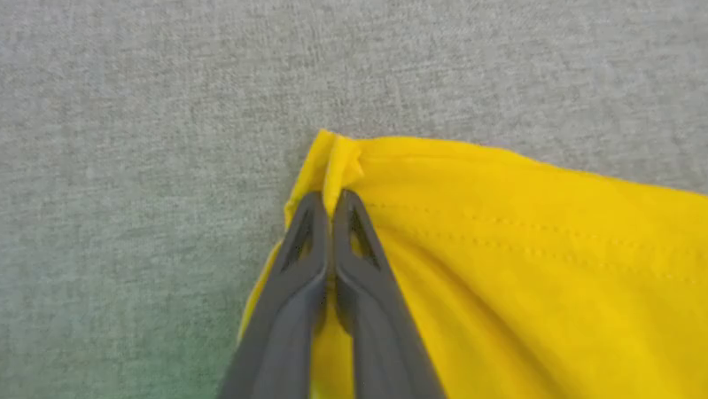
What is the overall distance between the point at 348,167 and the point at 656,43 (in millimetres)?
98

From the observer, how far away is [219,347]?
4.16 inches

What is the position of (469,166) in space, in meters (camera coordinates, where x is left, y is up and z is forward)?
(-0.030, 0.009, 0.117)

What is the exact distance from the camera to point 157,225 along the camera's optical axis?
0.354ft

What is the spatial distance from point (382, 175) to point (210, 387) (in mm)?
68

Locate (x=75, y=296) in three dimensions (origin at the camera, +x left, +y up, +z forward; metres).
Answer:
(0.068, -0.024, 0.102)

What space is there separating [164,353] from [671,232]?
0.438 feet

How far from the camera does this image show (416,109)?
12.0 centimetres

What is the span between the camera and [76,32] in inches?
4.40

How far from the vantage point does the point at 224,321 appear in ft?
0.350

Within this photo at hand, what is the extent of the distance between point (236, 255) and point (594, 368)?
0.296 feet

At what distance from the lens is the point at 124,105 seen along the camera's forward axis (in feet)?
0.364

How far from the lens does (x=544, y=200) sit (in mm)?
119

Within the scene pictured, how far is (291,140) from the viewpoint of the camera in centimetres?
11.5

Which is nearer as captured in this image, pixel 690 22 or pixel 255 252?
pixel 255 252

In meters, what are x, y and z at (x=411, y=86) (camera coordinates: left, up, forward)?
(-0.016, 0.031, 0.121)

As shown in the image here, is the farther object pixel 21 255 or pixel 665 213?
pixel 665 213

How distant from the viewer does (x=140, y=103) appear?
11.2 centimetres

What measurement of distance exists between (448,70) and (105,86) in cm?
9.5
